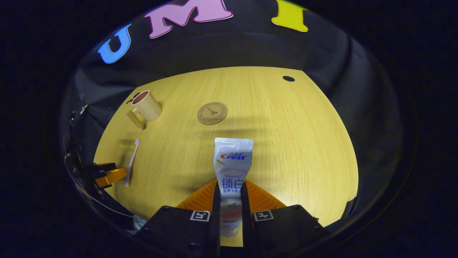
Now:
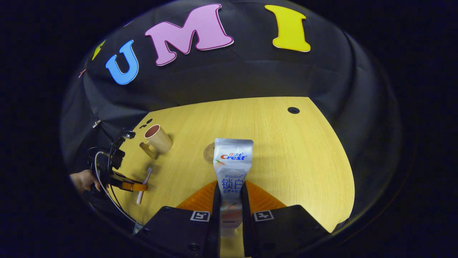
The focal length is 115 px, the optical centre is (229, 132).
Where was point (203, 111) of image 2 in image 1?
[194, 79]
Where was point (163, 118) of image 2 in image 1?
[151, 89]
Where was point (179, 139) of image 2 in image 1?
[168, 106]
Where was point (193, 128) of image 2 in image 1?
[184, 95]
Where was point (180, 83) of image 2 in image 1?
[172, 53]
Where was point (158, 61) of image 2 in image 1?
[151, 35]
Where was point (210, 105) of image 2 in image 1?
[202, 74]
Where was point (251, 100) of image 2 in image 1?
[244, 69]
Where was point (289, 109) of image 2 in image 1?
[284, 77]
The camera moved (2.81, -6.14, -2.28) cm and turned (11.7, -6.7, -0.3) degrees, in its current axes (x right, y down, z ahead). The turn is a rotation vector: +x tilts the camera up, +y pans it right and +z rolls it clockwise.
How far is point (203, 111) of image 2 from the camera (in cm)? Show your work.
Match in image 1: (194, 79)
Lens distortion: too large to triangulate
Depth by eye ≈ 58.4 cm
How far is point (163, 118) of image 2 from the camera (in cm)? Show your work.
Match in image 1: (151, 89)
Lens distortion: too large to triangulate
Depth by eye ≈ 61.3 cm
